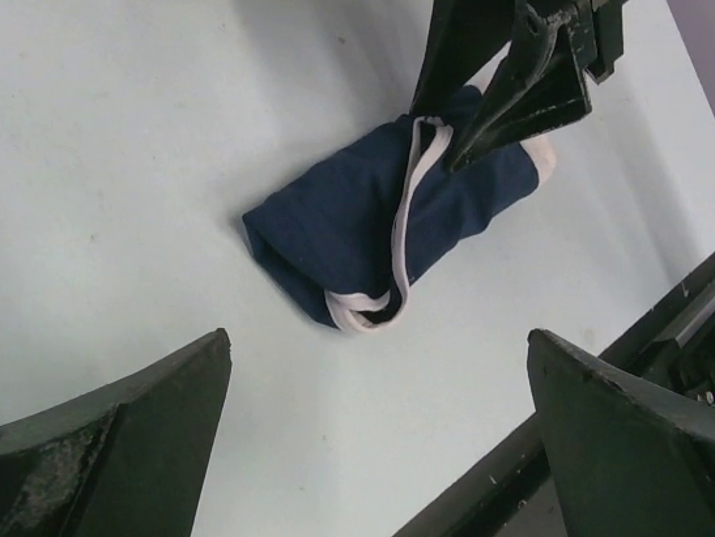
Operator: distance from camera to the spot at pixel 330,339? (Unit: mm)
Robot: 245 mm
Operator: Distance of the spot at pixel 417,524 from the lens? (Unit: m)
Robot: 0.249 m
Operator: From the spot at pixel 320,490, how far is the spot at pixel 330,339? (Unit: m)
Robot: 0.068 m
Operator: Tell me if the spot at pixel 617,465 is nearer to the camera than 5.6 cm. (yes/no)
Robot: no
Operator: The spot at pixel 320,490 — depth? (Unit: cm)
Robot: 22.4 cm
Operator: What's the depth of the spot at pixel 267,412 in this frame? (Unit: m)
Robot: 0.220 m
